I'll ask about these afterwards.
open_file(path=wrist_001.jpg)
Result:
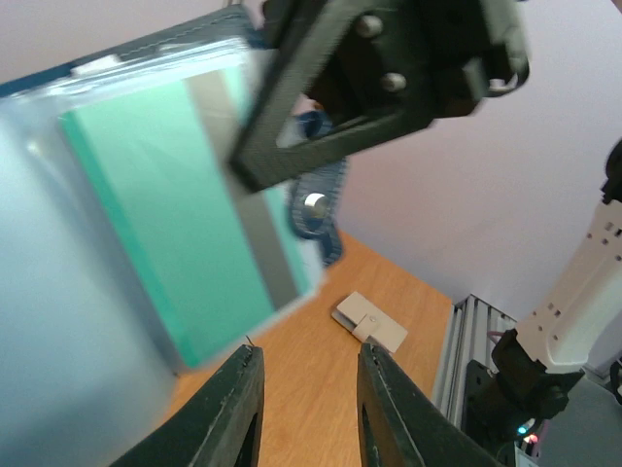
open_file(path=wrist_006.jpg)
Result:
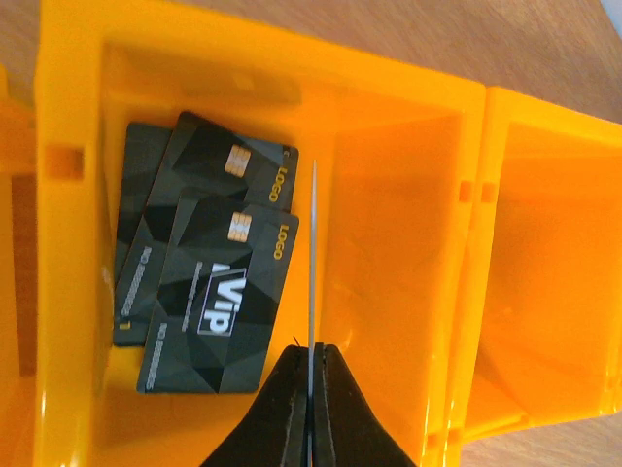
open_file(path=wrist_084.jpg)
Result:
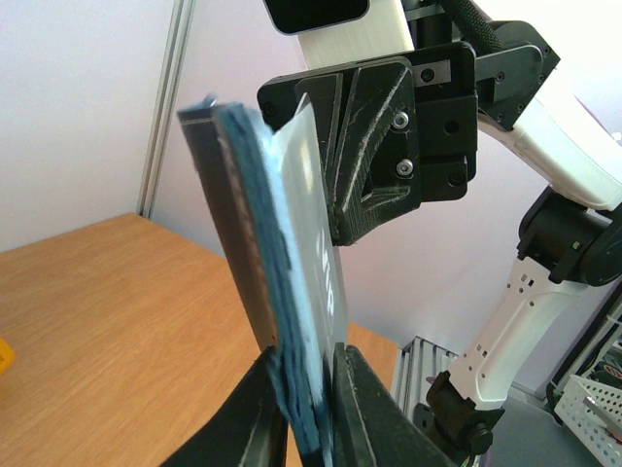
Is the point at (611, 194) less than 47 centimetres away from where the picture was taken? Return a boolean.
true
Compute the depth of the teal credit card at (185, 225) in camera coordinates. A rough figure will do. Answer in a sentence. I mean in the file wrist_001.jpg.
The estimated depth of the teal credit card at (185, 225) from the camera is 12 centimetres.
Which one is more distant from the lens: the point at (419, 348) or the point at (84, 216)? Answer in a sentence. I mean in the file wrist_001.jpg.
Between the point at (419, 348) and the point at (84, 216), the more distant from the lens is the point at (419, 348).
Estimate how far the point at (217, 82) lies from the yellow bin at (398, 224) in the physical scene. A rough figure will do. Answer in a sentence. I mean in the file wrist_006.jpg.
The direct distance between the yellow bin at (398, 224) and the point at (217, 82) works out to 8 centimetres.
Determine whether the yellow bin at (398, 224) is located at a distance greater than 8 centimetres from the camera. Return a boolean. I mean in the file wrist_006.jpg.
true
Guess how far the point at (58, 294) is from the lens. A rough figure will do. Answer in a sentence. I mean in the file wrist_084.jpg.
The photo places the point at (58, 294) at a depth of 61 centimetres.
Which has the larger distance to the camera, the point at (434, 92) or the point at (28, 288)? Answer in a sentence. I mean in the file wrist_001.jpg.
Between the point at (28, 288) and the point at (434, 92), the one that lies farther from the camera is the point at (434, 92).
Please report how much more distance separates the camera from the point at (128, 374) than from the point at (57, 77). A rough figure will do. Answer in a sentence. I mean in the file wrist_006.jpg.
The point at (128, 374) is farther from the camera than the point at (57, 77) by 8 centimetres.
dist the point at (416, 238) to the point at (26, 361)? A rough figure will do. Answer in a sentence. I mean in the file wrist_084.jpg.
The vector from the point at (416, 238) to the point at (26, 361) has a length of 67 centimetres.
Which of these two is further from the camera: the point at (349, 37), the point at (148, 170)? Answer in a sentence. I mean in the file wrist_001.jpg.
Given the point at (349, 37) and the point at (148, 170), the farther one from the lens is the point at (349, 37).
